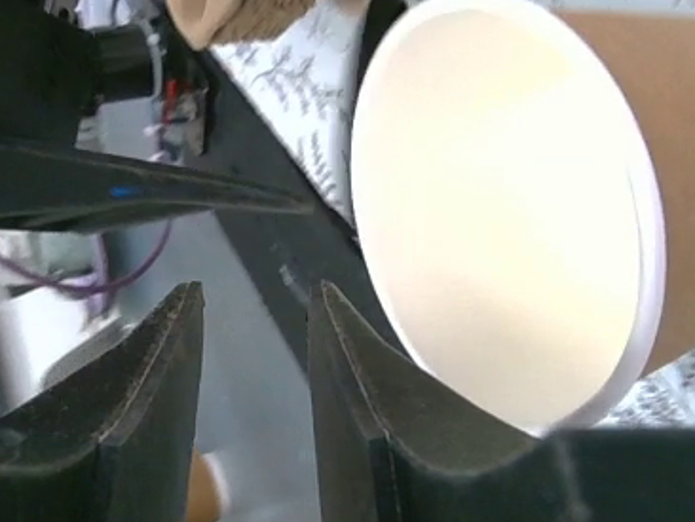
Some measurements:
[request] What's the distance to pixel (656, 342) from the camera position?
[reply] around 5.2 inches
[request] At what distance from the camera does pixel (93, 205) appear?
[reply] around 6.6 inches
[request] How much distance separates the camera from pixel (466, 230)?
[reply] around 7.2 inches
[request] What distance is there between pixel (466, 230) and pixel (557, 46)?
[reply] around 2.5 inches
